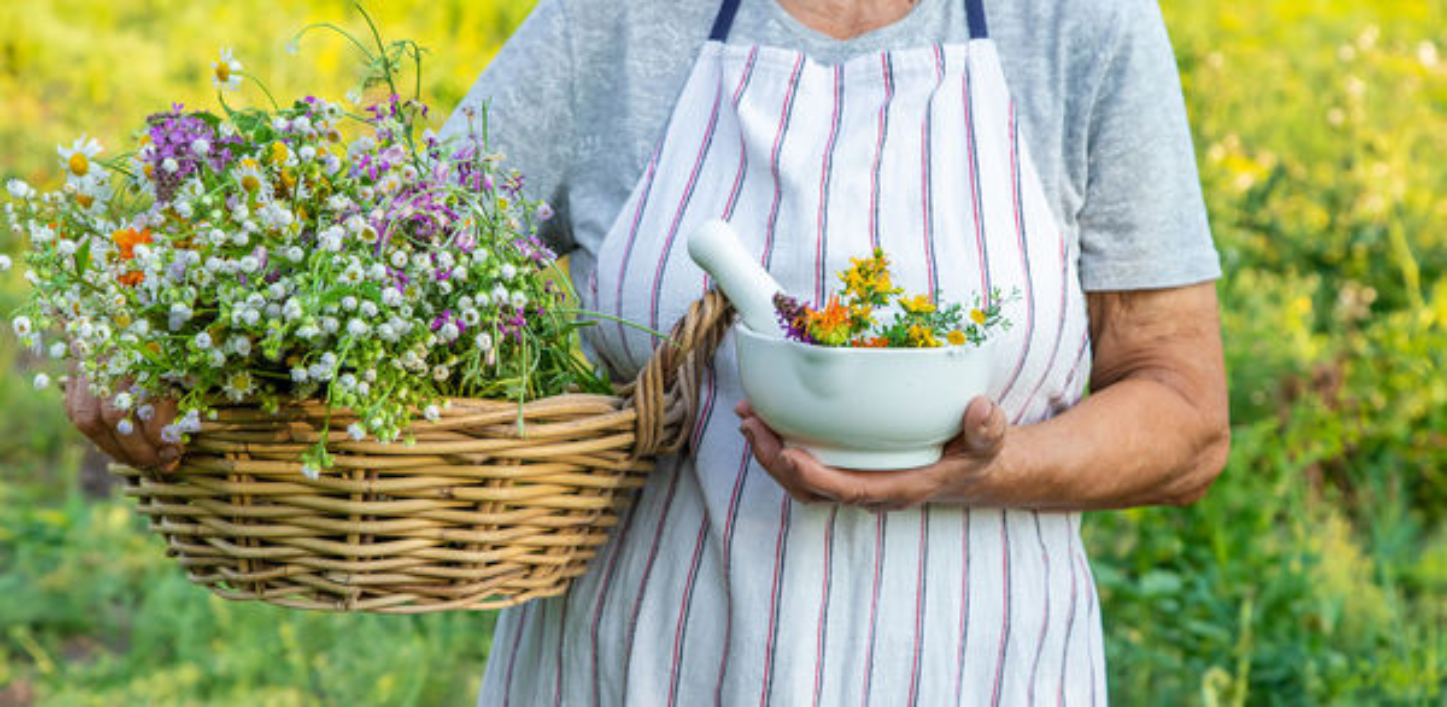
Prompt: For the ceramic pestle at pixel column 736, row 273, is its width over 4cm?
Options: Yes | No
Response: No

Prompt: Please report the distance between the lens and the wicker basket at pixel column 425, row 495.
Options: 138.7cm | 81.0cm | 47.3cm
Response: 138.7cm

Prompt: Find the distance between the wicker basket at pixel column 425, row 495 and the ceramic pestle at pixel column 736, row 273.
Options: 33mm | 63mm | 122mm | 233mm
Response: 233mm

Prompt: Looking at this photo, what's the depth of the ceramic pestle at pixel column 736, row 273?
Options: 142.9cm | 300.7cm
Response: 142.9cm

